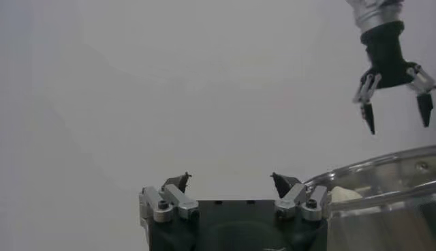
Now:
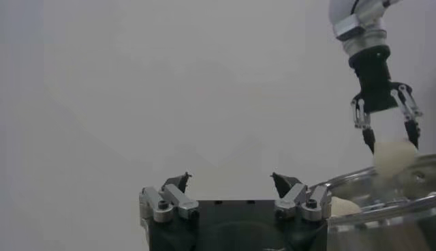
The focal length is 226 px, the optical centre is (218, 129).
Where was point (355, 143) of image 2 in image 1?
[359, 135]
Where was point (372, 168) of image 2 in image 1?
[375, 159]
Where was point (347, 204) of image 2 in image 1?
[349, 193]
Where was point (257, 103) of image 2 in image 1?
[261, 95]
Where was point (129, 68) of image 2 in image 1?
[134, 60]
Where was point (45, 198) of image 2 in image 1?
[54, 187]
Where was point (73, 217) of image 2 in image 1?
[81, 206]
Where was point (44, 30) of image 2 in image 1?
[50, 22]
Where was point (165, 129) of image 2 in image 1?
[170, 121]
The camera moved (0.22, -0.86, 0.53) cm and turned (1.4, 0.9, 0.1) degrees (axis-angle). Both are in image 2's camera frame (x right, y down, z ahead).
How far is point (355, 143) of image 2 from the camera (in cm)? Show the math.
In image 1: (359, 135)
Lens distortion: small
With the camera's turn undone = (359, 135) rotated by (-1.4, -0.9, -0.1) degrees = (354, 140)
Shift in y = 140 - 143 = -3 px, too small to triangulate
Depth by eye ≈ 75.8 cm
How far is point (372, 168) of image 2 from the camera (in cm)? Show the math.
In image 1: (375, 159)
Lens distortion: small
With the camera's turn undone = (375, 159) rotated by (-1.4, -0.9, -0.1) degrees = (370, 164)
Shift in y = 164 - 168 = -4 px, too small to triangulate
Depth by eye ≈ 46.7 cm
